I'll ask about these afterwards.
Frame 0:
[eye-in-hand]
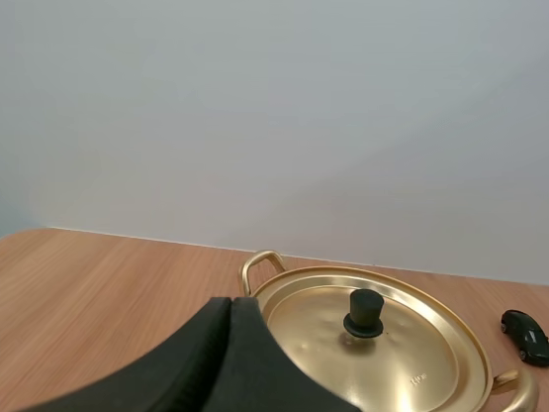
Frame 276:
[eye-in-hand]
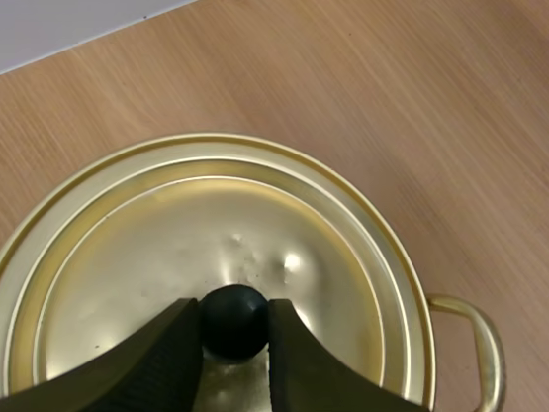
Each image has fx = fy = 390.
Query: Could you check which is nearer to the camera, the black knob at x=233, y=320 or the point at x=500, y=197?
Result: The black knob at x=233, y=320
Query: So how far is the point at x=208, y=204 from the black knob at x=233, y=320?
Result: Roughly 2.0 inches
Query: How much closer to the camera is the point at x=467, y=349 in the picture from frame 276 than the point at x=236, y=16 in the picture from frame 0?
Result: 6.6 inches
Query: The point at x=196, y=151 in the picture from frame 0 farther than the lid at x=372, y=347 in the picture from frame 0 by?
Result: Roughly 8.4 inches
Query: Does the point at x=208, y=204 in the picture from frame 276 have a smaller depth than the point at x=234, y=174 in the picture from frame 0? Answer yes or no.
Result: Yes
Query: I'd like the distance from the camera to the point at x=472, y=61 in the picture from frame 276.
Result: Roughly 12.2 inches
